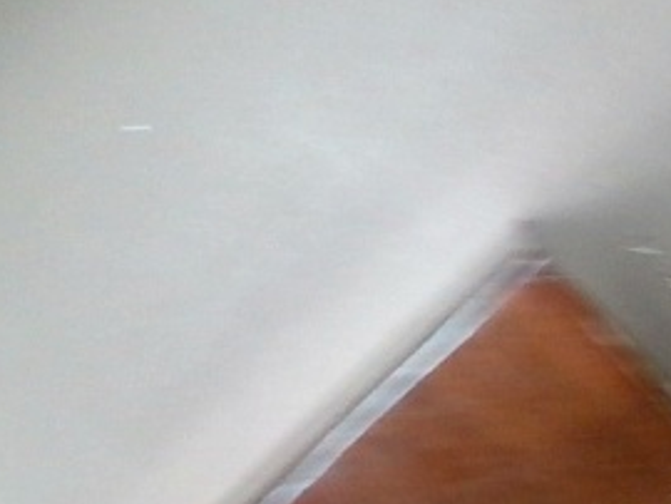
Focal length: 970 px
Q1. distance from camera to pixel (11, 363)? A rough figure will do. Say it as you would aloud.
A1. Fifty-one centimetres.

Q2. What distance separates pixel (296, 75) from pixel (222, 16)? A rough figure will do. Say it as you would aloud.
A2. Four centimetres.

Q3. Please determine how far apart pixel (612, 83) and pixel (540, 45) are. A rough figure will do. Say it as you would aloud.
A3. Four centimetres.

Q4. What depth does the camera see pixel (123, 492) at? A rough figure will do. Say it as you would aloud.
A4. Fifty-one centimetres.

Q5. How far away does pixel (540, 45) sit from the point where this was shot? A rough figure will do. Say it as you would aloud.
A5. Forty-six centimetres.

